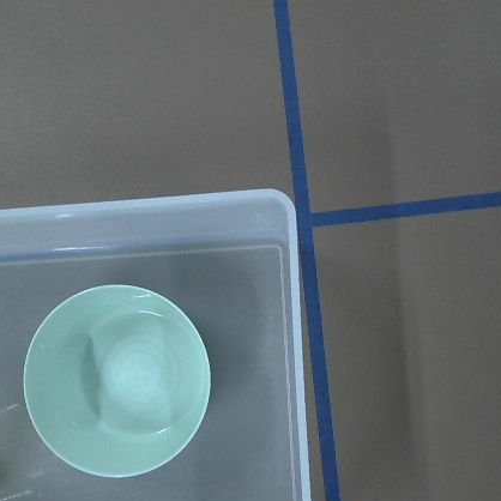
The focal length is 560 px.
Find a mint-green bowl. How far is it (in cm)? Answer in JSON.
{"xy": [119, 370], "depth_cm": 38.9}
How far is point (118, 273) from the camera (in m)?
0.394
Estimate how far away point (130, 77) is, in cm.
39.9
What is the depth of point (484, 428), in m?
0.372
